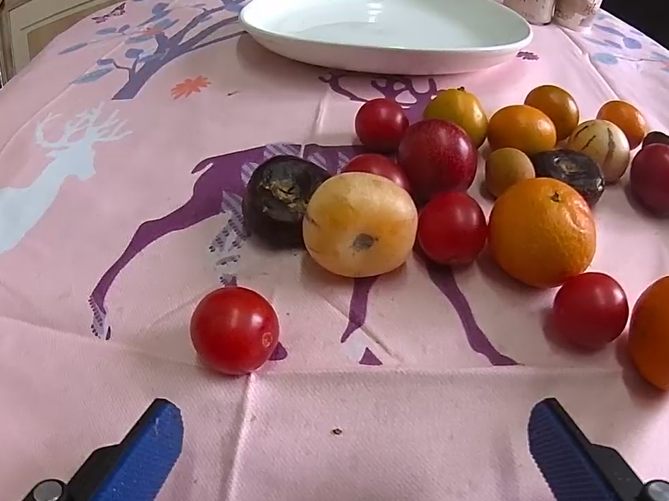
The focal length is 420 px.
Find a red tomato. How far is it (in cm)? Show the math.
Location: (236, 327)
Edges: (196, 306), (272, 353)
Span in the image = sqrt((272 - 196)**2 + (353 - 306)**2) = 89 px
Real span ~ 3.0 cm
Depth = focal length * real span / span in the image = 420 * 3.0 / 89 = 14.2 cm
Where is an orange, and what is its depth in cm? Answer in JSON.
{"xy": [541, 223], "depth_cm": 14.5}
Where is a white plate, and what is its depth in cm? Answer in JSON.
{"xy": [407, 28], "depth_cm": 34.3}
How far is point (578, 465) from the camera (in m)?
0.080
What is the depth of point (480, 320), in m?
0.160
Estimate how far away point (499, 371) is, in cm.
14.3
